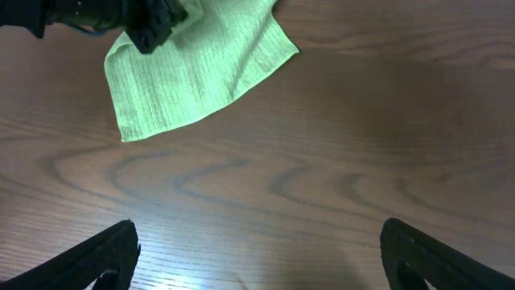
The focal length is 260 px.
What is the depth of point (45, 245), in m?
0.36
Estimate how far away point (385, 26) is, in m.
0.40
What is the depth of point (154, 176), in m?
0.37
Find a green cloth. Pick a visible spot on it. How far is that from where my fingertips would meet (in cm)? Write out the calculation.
Where the fingertips would meet: at (254, 239), depth: about 9.5 cm
Green cloth: at (226, 49), depth: about 40.0 cm
Forward = object depth - fingertip depth = 40.0 - 9.5 = 30.5 cm
Right of the fingertips: about -4.4 cm
Down from the fingertips: about -17.9 cm
Distance = sqrt(forward^2 + right^2 + down^2) = sqrt(30.5^2 + (-4.4)^2 + (-17.9)^2) = 35.6 cm
